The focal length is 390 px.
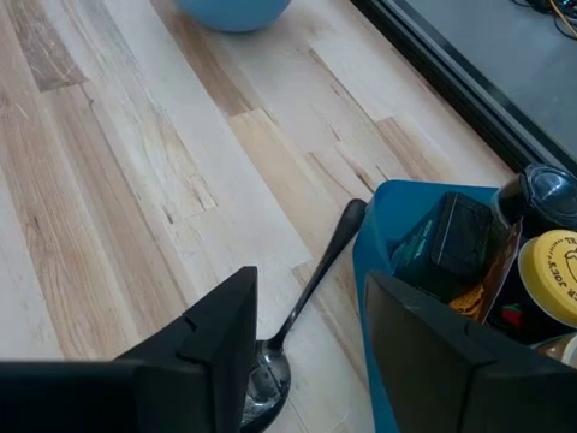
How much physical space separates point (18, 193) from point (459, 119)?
0.40 m

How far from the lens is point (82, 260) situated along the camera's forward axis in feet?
0.86

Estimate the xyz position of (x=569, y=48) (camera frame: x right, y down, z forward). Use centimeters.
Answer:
(157.8, -94.3, 223.6)

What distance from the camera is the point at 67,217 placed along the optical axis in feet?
0.90

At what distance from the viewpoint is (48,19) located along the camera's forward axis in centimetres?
36.9

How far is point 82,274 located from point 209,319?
0.22 metres

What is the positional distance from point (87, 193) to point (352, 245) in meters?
0.20

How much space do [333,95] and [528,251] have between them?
0.801 ft

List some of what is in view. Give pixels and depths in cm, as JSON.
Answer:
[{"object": "black spoon", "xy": [305, 295], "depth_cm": 27.6}]

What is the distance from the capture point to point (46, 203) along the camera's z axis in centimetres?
27.6

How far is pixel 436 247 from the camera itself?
22.3 centimetres

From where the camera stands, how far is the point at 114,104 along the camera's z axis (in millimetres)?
333

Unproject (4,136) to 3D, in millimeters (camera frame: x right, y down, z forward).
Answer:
(-222, -63, 297)

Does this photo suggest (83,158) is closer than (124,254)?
No

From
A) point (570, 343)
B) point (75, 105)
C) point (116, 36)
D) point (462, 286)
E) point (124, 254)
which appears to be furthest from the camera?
point (116, 36)

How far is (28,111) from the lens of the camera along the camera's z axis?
31.2cm

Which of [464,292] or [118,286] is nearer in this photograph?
[464,292]

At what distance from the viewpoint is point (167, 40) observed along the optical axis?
1.259 ft
